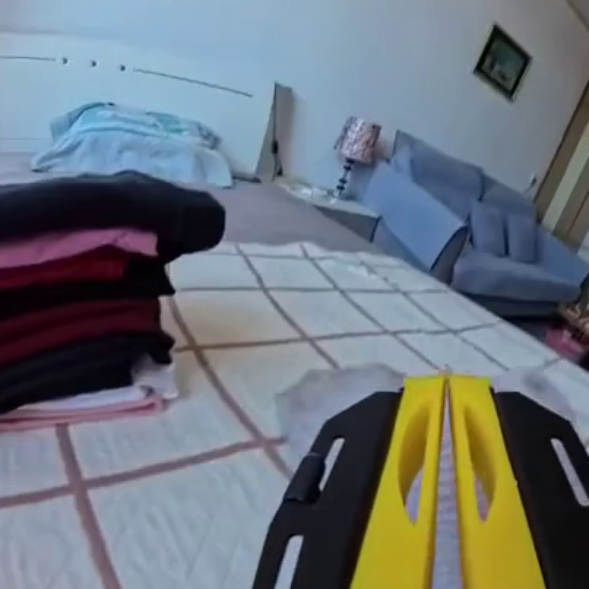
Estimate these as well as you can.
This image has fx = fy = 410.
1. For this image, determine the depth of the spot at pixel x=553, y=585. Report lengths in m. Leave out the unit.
0.047
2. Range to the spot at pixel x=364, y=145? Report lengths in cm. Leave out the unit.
250.2
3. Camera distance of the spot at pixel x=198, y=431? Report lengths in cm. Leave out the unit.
42.2
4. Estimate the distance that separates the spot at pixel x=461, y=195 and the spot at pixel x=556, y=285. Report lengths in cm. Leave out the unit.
109.0
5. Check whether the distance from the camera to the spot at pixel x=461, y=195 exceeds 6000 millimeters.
No
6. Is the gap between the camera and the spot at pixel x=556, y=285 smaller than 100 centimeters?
No
